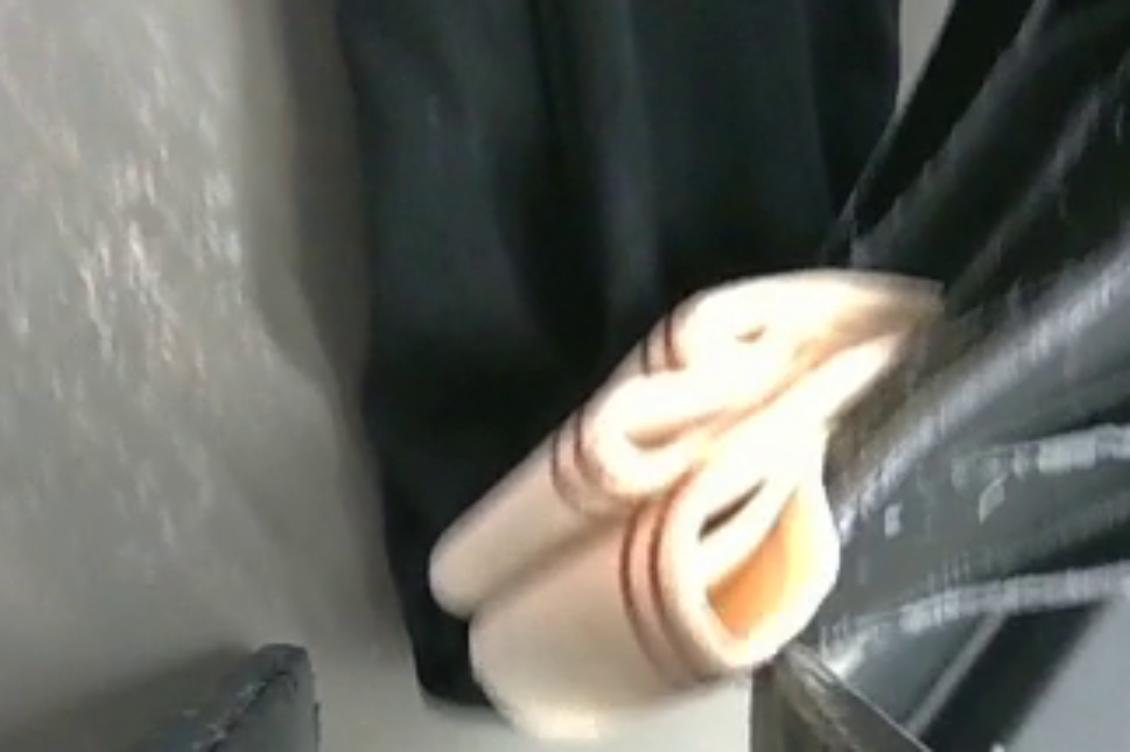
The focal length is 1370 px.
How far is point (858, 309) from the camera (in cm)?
14.5
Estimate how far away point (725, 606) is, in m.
0.132
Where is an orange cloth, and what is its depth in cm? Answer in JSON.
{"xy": [655, 550], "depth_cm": 12.9}
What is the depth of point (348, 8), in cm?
14.7
